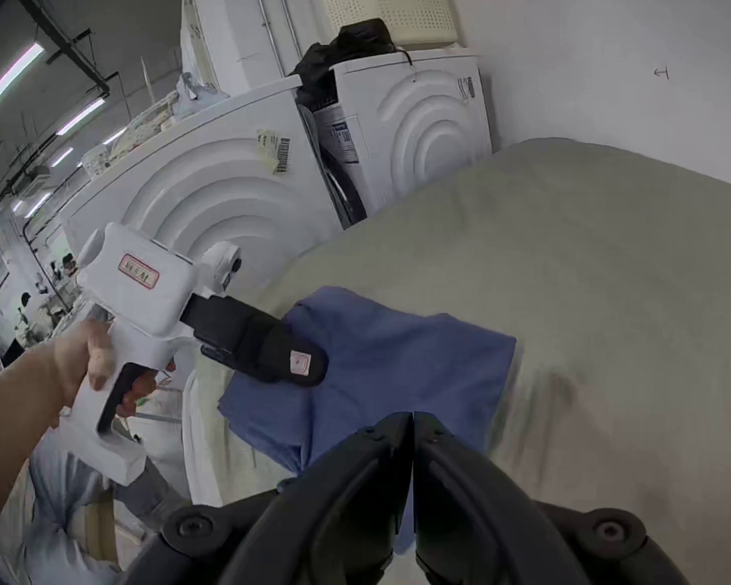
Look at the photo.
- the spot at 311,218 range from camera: 64cm
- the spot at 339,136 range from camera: 64cm
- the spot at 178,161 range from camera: 44cm
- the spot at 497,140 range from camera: 96cm
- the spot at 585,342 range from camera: 20cm
